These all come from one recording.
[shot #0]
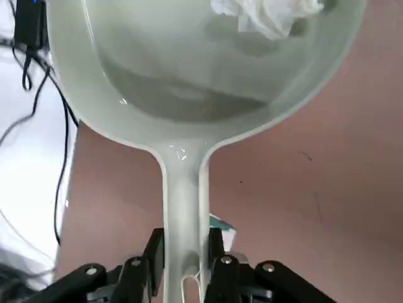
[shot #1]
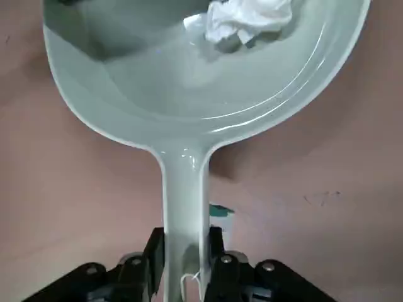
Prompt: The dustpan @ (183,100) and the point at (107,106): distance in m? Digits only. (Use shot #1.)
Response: 0.060

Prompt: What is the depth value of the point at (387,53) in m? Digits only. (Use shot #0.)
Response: 0.300

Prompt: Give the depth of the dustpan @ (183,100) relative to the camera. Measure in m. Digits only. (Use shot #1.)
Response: 0.205

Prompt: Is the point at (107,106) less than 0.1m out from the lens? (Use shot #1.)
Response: No

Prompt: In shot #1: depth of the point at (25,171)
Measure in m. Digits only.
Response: 0.296

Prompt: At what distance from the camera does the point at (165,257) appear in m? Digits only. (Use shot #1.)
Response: 0.144

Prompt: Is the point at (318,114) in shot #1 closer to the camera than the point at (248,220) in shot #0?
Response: Yes

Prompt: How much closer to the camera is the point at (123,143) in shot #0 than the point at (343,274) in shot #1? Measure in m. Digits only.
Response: 0.089

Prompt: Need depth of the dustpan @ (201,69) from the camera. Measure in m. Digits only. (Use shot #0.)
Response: 0.204

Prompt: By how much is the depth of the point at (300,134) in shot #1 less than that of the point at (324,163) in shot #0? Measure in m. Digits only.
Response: 0.116

